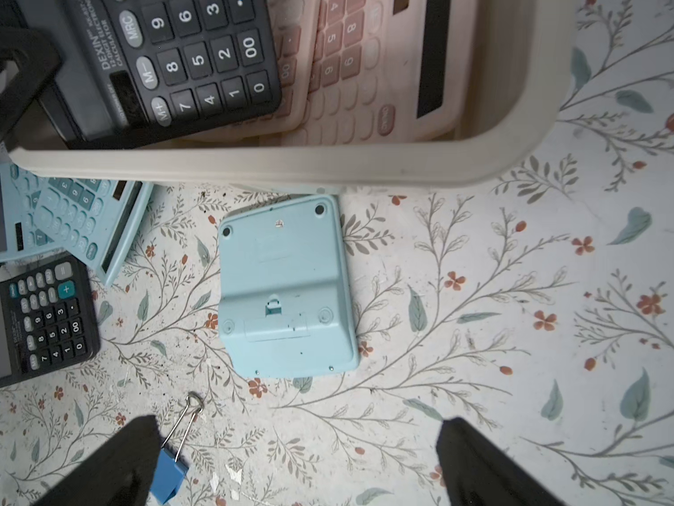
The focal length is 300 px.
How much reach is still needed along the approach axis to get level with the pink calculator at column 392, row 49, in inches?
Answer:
Approximately 6 inches
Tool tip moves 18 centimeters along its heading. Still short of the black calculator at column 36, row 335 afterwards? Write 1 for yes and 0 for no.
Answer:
1
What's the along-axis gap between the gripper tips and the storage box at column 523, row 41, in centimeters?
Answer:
Approximately 6 centimeters
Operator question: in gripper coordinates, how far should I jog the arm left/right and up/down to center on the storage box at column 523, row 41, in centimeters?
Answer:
Right 7 centimeters and up 10 centimeters
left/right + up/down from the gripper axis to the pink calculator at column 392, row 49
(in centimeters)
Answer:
Right 6 centimeters and up 12 centimeters
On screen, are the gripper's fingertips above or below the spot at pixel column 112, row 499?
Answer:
Above
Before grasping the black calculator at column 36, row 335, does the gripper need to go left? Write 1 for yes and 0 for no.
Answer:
1
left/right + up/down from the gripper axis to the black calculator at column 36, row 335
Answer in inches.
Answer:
Left 13 inches and down 6 inches
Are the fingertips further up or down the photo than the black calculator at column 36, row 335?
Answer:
Down
